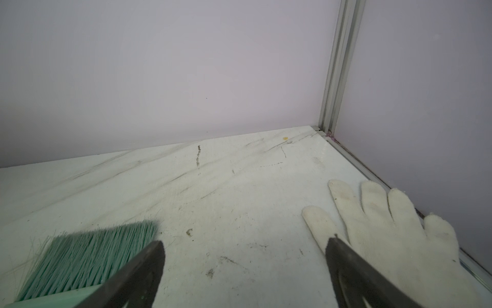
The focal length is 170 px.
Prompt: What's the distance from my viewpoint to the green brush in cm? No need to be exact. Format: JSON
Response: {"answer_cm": 19}

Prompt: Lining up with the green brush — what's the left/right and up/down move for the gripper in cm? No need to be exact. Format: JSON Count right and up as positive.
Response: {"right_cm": -18, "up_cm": -10}

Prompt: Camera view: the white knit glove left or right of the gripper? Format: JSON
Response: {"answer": "right"}

